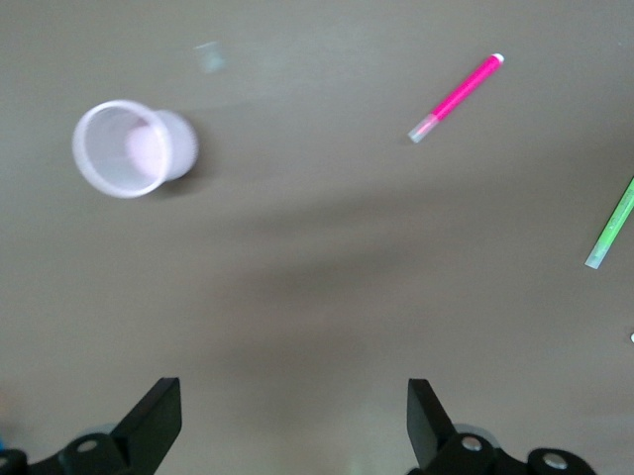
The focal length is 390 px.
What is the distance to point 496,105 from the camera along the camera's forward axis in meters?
0.449

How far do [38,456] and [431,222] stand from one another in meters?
0.692

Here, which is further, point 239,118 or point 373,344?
point 373,344

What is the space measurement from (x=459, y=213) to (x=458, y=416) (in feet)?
1.040

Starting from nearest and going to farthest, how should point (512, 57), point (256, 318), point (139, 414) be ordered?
point (139, 414)
point (512, 57)
point (256, 318)

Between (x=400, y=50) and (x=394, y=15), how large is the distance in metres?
0.037

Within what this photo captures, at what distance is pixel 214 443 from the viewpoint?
0.591 meters

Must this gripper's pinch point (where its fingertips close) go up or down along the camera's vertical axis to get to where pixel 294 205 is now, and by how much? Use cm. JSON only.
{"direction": "up", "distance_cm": 10.8}

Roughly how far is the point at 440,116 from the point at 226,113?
250 millimetres

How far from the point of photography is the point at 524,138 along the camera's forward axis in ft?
1.510

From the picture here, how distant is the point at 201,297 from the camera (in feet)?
1.698

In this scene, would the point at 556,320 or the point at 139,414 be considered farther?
the point at 556,320

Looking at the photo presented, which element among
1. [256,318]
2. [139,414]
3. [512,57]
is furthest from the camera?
[256,318]

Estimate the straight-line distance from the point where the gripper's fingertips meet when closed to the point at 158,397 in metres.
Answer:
0.057

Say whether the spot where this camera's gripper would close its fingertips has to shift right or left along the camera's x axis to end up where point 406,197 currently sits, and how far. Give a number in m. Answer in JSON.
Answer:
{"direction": "right", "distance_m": 0.118}

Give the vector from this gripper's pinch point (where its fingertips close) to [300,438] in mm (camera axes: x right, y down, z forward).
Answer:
(-20, 242, 425)

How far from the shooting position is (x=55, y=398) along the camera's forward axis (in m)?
0.564

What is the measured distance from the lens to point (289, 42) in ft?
1.401

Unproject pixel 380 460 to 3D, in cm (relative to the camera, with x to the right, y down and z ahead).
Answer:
(9.6, 34.7, 60.3)

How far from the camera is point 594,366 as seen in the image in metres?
0.556

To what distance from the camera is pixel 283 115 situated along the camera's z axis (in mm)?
450

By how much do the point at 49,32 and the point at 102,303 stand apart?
331mm

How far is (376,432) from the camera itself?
588 mm

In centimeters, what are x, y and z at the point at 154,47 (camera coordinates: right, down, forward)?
(-18.6, -21.8, 42.7)

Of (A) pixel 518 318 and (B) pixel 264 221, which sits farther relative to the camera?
(A) pixel 518 318

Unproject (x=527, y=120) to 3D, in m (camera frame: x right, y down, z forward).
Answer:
(0.247, -0.145, 0.454)

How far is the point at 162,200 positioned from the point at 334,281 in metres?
0.242
